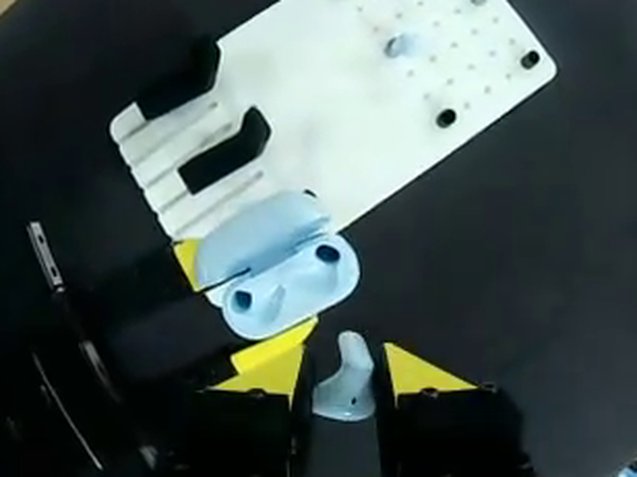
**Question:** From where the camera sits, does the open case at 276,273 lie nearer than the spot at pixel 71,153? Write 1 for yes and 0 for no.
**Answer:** 1

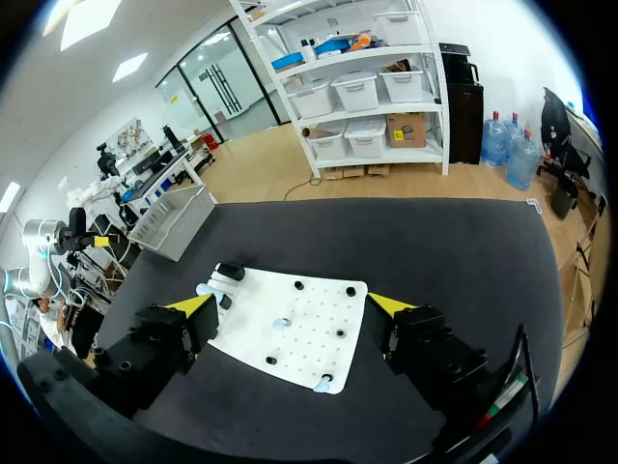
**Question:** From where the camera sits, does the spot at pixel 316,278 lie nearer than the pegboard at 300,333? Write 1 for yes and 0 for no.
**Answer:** 0

